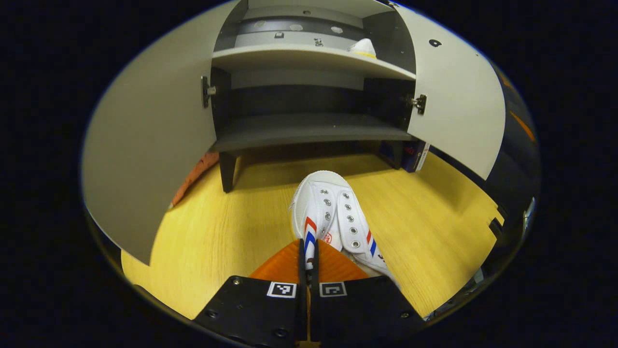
Judging by eye, the dark box at x=416, y=153 is 0.338m from the camera.
The estimated depth of the open shoe cabinet at x=309, y=130 from the camera is 0.274m.
The estimated distance from the white shoe at x=338, y=217 to the surface at x=216, y=273 is 0.187m.
